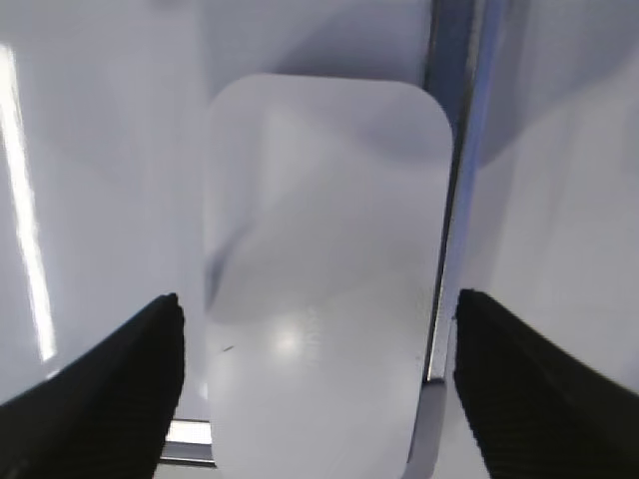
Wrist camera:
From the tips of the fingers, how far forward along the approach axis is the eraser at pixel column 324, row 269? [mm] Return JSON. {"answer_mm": 12}
